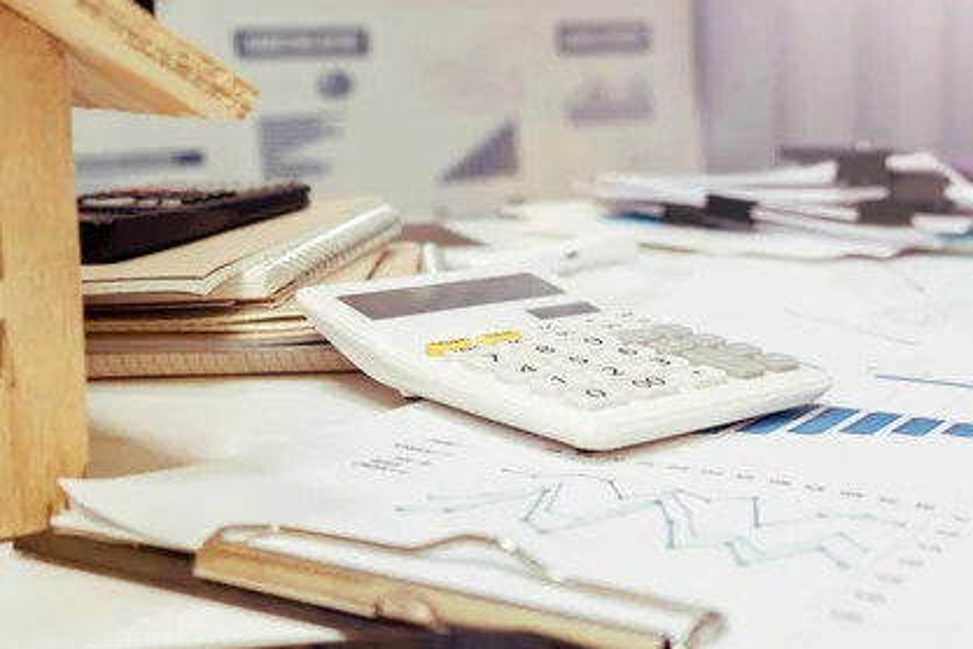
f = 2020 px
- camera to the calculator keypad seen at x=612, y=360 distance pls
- Roughly 70 cm from the viewpoint.
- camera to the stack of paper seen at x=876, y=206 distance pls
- Estimated at 110 cm.
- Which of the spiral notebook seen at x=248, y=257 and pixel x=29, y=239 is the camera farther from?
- The farther one is the spiral notebook seen at x=248, y=257.
